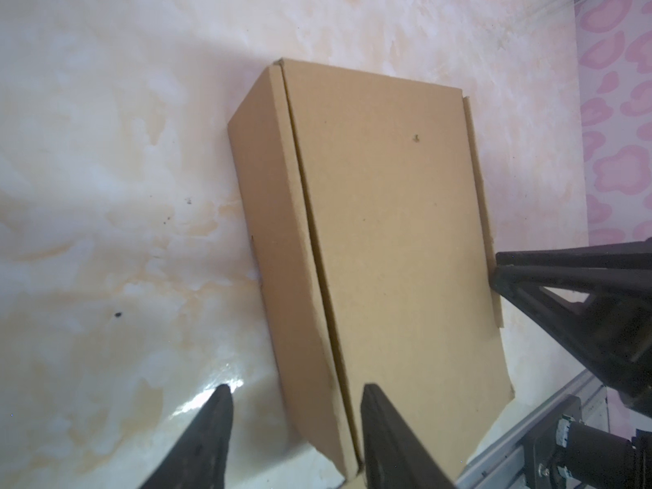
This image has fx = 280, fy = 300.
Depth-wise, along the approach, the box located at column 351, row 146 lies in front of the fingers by 6.8cm.
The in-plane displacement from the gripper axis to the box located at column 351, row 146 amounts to 2.7cm right and 6.8cm up.
